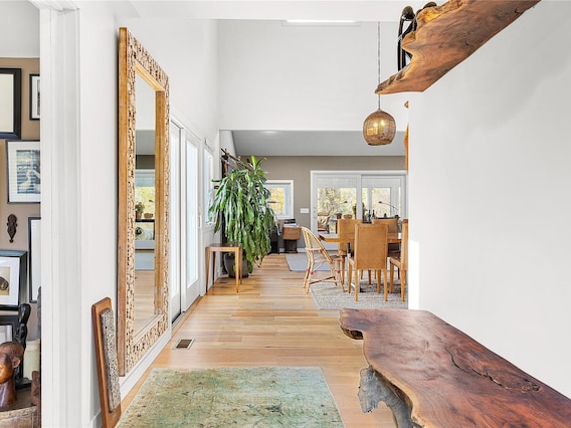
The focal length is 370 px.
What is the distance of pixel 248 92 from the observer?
6215mm

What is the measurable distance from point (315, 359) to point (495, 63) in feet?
7.06

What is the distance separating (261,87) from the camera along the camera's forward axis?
6211 millimetres

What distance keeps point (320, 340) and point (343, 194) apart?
6.89 m

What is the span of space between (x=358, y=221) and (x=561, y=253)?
174 inches

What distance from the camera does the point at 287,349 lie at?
2.87 meters

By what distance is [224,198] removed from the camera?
16.6 ft

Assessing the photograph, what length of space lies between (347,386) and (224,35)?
5.69m

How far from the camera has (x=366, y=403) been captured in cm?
128

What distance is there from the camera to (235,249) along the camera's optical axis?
5000 millimetres

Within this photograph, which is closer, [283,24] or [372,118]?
[372,118]

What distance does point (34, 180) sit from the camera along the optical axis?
1.79 m

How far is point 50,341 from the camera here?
162 cm

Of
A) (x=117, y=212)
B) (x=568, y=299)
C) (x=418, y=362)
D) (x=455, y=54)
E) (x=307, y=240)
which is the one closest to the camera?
(x=568, y=299)

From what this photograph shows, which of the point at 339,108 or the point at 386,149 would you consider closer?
the point at 339,108

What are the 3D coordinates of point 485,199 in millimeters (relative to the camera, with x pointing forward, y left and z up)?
(1392, -751, 55)

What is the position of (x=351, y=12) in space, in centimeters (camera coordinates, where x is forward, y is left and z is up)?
(218, -39, 119)

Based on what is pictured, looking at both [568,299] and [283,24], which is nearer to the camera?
[568,299]

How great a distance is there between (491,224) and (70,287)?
174cm

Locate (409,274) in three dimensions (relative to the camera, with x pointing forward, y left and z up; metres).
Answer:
(2.24, -0.75, -0.37)

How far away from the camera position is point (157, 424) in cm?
188

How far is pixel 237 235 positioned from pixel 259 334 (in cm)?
209

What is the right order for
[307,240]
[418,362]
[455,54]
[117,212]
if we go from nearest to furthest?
[418,362], [455,54], [117,212], [307,240]
